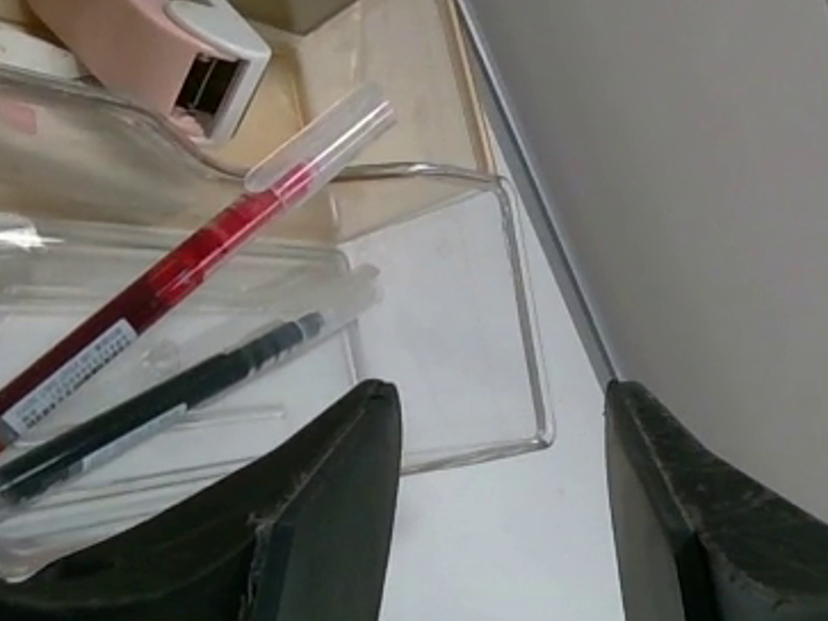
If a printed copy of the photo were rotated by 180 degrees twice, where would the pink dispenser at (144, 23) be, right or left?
left
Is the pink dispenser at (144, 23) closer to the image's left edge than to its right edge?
yes
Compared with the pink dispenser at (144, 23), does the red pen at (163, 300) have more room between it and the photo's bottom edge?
no
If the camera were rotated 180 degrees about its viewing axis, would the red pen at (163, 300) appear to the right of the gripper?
yes
